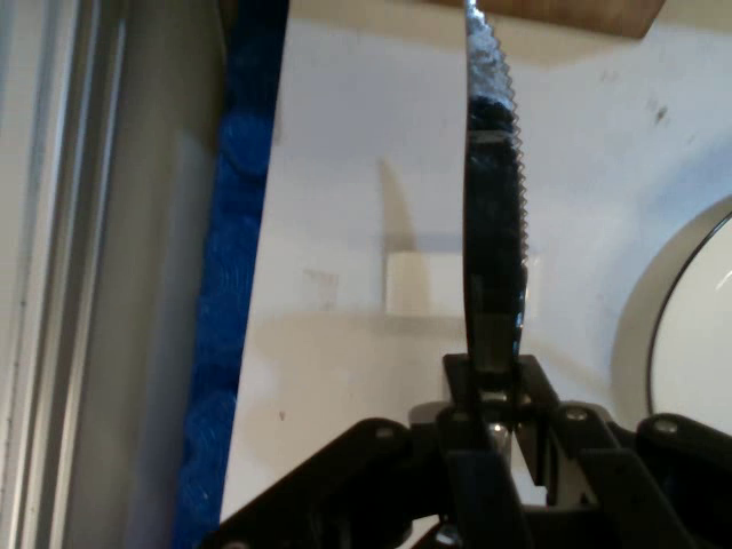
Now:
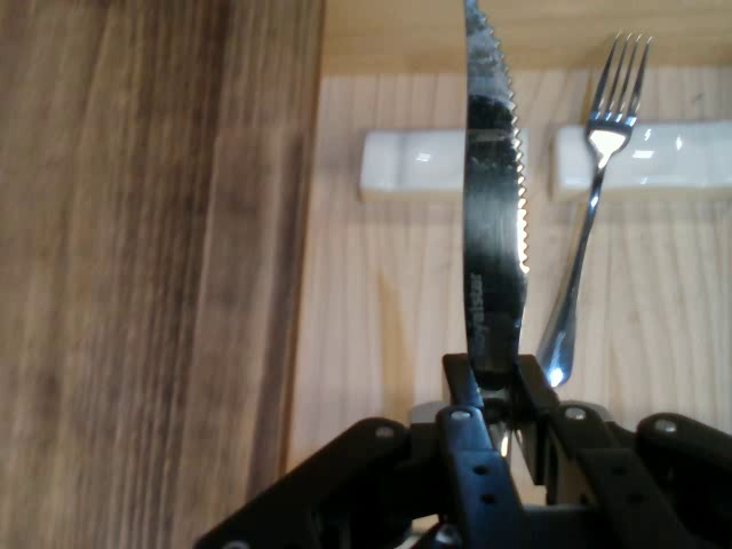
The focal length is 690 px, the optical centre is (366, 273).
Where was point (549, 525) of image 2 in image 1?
on the gripper
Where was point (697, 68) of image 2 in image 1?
out of view
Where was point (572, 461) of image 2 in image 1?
on the gripper
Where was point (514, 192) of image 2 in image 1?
moved
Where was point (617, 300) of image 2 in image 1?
out of view
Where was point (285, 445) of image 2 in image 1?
out of view
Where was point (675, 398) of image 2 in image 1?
out of view
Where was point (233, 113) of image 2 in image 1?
out of view
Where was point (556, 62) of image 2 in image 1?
out of view
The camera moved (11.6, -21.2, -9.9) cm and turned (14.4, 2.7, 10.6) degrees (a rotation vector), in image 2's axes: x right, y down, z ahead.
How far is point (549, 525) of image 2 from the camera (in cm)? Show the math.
Match in image 1: it moves with the camera, so can't triangulate
Depth ≈ 10.4 cm
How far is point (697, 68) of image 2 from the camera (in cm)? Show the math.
Match in image 1: out of view, so can't triangulate
Depth ≈ 43.3 cm
